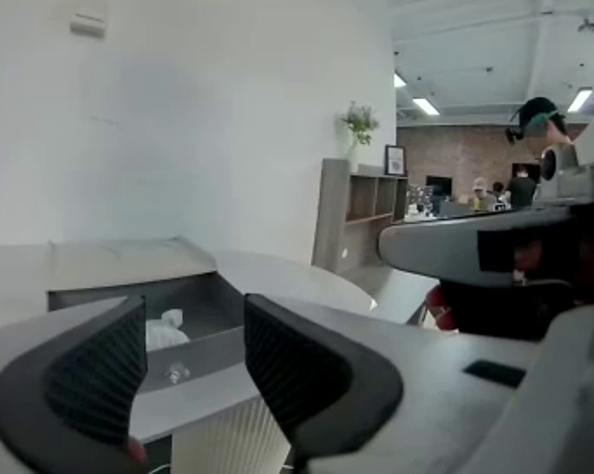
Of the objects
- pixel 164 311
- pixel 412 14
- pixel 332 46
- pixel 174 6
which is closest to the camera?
pixel 164 311

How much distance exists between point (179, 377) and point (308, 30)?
4.129ft

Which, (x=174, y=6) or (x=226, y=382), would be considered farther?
(x=174, y=6)

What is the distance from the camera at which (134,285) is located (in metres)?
0.306

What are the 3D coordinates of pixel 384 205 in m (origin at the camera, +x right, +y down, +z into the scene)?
(0.528, -0.172, 1.644)

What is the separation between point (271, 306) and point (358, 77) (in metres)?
1.558

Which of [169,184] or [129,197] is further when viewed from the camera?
[169,184]

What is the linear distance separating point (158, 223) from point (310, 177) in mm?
686

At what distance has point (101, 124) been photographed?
0.459 meters

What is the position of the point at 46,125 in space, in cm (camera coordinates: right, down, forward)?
(-53.8, -22.5, 36.0)

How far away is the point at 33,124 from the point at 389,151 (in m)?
1.876

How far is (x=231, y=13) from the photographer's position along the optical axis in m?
0.645

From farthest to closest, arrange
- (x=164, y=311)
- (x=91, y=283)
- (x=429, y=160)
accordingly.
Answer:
(x=429, y=160)
(x=164, y=311)
(x=91, y=283)

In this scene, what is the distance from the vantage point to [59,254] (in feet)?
0.947

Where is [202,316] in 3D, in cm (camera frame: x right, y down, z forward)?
(-13.1, 12.2, 37.4)

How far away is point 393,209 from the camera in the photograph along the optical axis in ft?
5.435

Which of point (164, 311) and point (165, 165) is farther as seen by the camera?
point (165, 165)

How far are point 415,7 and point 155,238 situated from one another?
9.894 feet

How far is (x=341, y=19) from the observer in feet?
3.731

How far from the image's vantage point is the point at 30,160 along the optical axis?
0.357 metres

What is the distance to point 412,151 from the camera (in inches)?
212.99

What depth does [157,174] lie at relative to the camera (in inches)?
24.10

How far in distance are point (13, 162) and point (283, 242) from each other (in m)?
0.958
